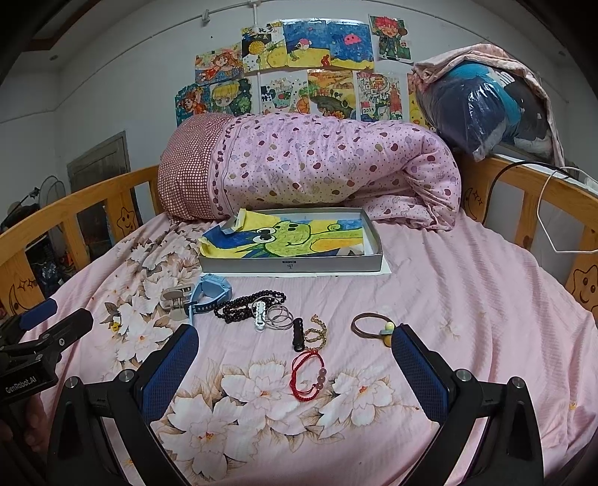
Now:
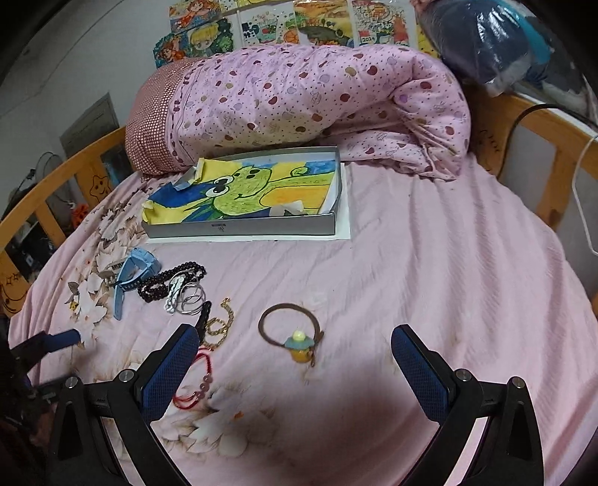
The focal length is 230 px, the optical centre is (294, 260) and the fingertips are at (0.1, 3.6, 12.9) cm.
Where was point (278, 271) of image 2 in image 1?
[350, 295]
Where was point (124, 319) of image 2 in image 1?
[204, 338]
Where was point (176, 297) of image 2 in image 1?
[264, 317]
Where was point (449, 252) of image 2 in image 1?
[461, 274]
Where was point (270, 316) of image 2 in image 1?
[358, 322]
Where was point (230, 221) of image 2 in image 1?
[300, 259]
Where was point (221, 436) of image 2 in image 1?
[351, 411]
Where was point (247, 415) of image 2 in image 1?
[370, 387]
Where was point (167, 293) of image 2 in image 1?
[251, 314]
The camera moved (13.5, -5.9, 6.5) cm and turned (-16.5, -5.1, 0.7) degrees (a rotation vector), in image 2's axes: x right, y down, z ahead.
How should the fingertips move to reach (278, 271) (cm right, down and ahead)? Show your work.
Match in image 1: (350, 295)
Lens distortion: small
With the camera's turn undone = (350, 295) rotated by (16.5, 5.1, -0.7) degrees = (372, 227)
Parallax in x = 372 - 278 = 94 px
Pixels from centre = 372 - 294 = 78 px
Depth = (focal length * move right - pixels from centre * move ahead) / parallax = (230 * 13.5 - 78 * 6.5) / 94 = (3105 - 507) / 94 = 2598 / 94 = 27.6 cm
Right of the camera = (x - centre x) * depth / focal length = (278 - 294) * 27.6 / 230 = -1.9 cm
Down from the camera = (y - centre y) * depth / focal length = (271 - 260) * 27.6 / 230 = 1.3 cm
From the fingertips = (right, down, depth) - fingertips = (-1.9, 1.3, 27.6) - (0.1, 3.6, 12.9) = (-2.0, -2.3, 14.7) cm
Would the fingertips close on that exact spot? no
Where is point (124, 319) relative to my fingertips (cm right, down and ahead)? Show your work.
Match in image 1: (204, 338)
Lens distortion: too large to triangulate
Depth by eye ~ 24.3 cm
Right of the camera ~ -23.2 cm
Down from the camera ~ 8.0 cm
From the fingertips = (right, down, depth) - fingertips = (-23.2, 8.0, 24.3) - (0.1, 3.6, 12.9) = (-23.3, 4.4, 11.4) cm
Would the fingertips close on that exact spot? no
